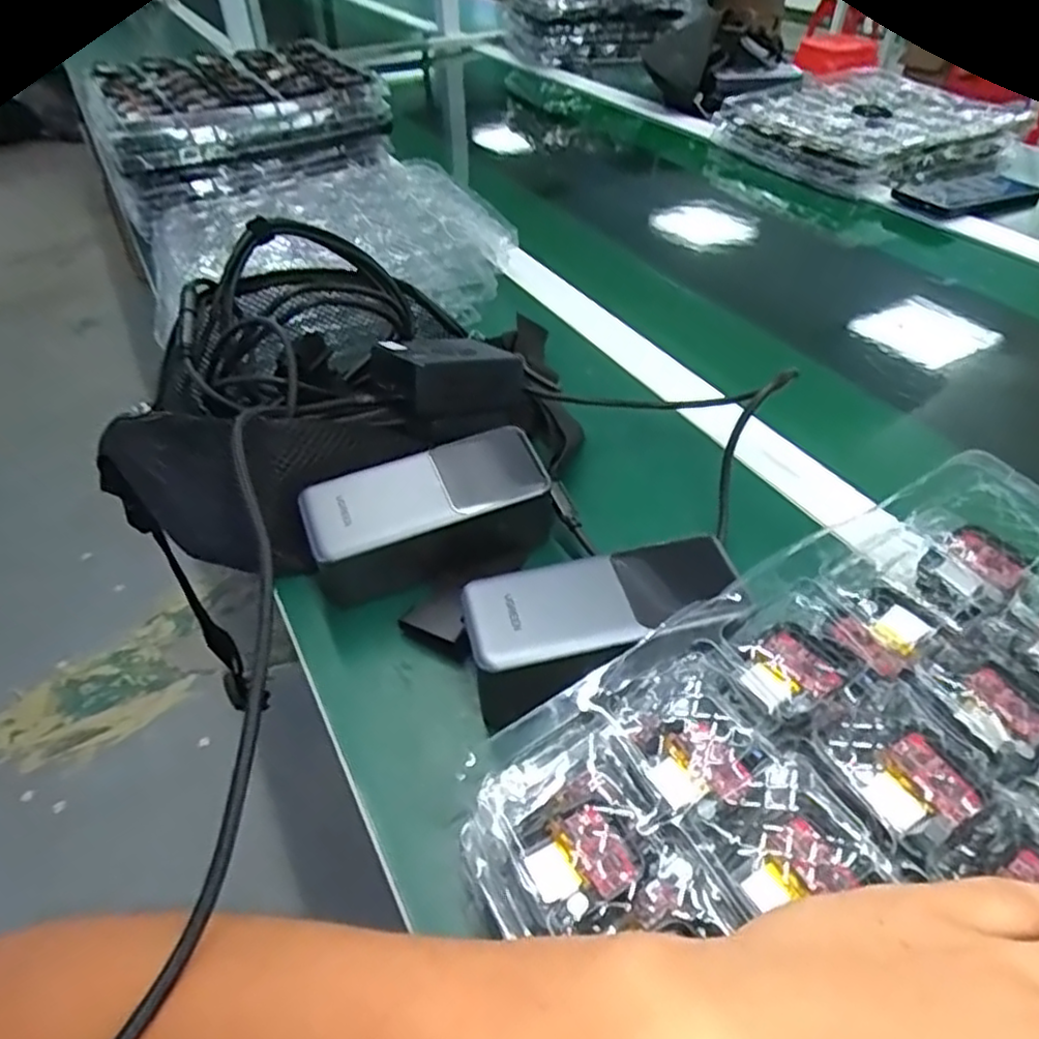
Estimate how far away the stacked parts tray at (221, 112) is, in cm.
84.1
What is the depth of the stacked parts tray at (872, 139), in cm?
92.6
